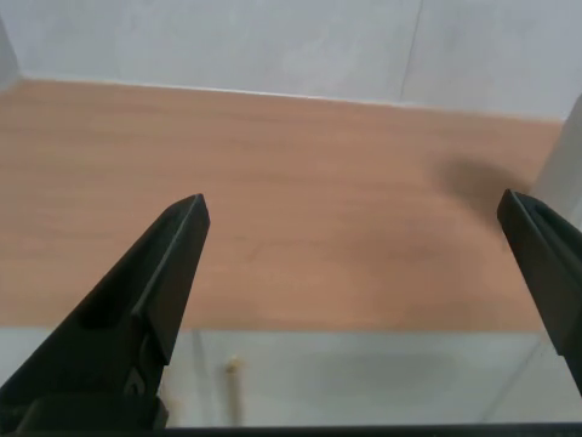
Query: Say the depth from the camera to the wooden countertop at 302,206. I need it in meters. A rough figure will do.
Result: 0.54 meters
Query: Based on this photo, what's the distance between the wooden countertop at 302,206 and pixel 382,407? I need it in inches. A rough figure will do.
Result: 12 inches
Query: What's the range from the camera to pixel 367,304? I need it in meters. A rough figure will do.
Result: 0.41 meters
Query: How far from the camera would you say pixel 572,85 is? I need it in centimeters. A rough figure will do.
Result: 87 centimeters
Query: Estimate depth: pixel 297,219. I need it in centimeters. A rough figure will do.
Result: 52 centimeters
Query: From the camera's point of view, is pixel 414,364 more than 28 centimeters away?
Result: Yes
